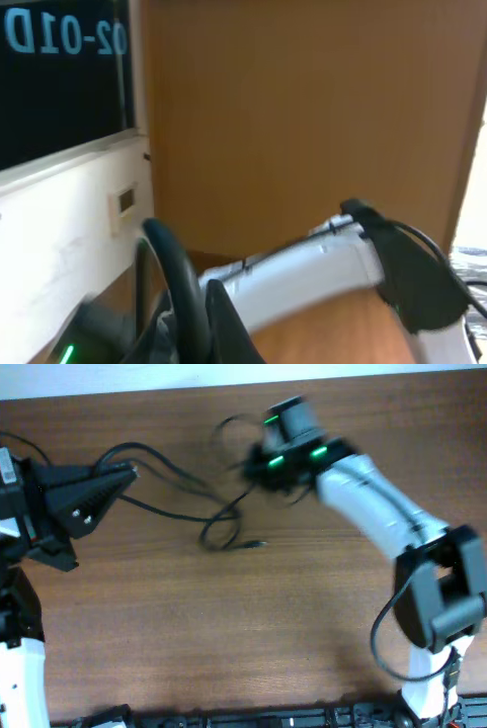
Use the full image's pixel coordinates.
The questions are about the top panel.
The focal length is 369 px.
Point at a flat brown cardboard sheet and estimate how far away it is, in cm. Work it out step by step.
Location: (317, 112)
Edge pixels: (151, 127), (482, 106)
Size in the image = sqrt((482 - 151)^2 + (127 - 106)^2) = 332 px
Real size ≈ 83.5 cm
Distance from the camera = focal length * real size / size in the image = 369 * 83.5 / 332 = 92.8 cm
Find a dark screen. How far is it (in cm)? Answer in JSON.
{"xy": [12, 90], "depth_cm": 71.7}
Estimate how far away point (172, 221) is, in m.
1.200
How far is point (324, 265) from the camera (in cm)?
33.2
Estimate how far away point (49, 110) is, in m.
0.808
